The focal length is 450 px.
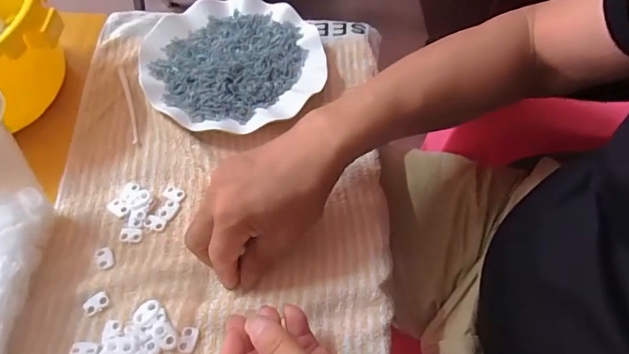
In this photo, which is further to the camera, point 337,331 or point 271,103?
point 271,103

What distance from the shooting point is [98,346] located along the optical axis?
33.2 centimetres

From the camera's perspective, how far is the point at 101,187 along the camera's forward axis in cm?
39.8

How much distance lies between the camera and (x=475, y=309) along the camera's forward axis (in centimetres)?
40.3

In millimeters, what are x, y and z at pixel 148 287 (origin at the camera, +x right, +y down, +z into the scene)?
(-132, 88, 354)

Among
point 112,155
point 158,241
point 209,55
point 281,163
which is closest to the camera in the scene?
point 281,163

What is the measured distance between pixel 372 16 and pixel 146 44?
0.890 meters

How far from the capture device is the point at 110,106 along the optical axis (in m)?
0.434

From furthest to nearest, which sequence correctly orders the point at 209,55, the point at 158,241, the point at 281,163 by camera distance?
the point at 209,55 > the point at 158,241 > the point at 281,163

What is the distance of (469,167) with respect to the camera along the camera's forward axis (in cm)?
48.6

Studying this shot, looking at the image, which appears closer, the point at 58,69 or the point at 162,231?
the point at 162,231

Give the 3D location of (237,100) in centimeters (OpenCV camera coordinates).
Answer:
(-7.4, -7.4, 43.2)

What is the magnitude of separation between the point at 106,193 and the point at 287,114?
0.177 m

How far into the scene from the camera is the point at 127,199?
0.392 meters

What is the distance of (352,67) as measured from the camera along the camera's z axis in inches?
18.95

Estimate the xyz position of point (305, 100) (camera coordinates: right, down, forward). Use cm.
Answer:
(-0.8, -7.5, 43.5)

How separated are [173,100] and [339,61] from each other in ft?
0.593

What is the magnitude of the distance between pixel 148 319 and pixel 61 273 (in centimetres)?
8.5

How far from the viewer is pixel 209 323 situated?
33.8 centimetres

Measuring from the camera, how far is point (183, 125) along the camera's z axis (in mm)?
415

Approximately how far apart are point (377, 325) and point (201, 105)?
0.827ft

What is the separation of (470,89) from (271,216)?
0.680 feet

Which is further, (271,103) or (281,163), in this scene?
(271,103)
